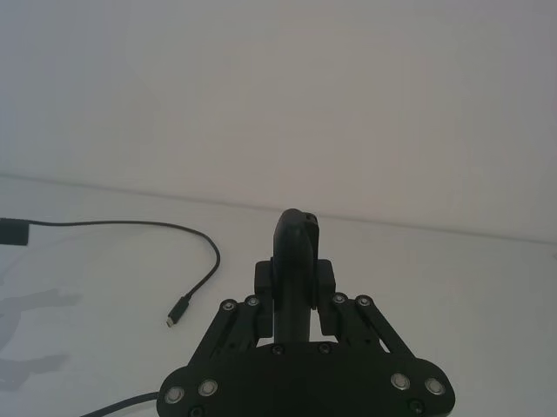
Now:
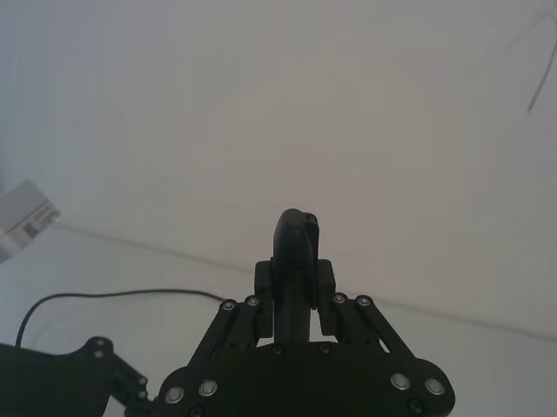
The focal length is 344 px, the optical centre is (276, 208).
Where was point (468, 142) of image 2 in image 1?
[427, 31]
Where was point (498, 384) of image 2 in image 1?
[455, 269]
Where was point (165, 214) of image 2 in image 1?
[117, 143]
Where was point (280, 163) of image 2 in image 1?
[233, 74]
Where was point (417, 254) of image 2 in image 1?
[379, 160]
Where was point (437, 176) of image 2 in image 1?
[396, 74]
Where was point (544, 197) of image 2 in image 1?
[502, 87]
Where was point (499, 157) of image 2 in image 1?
[458, 47]
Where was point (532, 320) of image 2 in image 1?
[488, 214]
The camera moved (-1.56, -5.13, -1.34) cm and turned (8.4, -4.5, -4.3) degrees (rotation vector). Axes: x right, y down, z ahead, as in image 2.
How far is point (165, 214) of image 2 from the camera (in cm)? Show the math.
Match in image 1: (117, 143)
Lens distortion: small
Without the rotation = (117, 143) rotated by (-8.4, 4.5, 4.3) degrees = (154, 185)
Shift in y = 185 - 214 = -29 px
Pixels from centre = 185 - 208 = -23 px
Depth = (focal length * move down - pixels from centre * move ahead) / shift = (344 * (-5.13) - (-23) * (-1.34)) / (-29) = (-1764.72 - 30.82) / (-29) = -1795.54 / (-29) = 61.9 cm
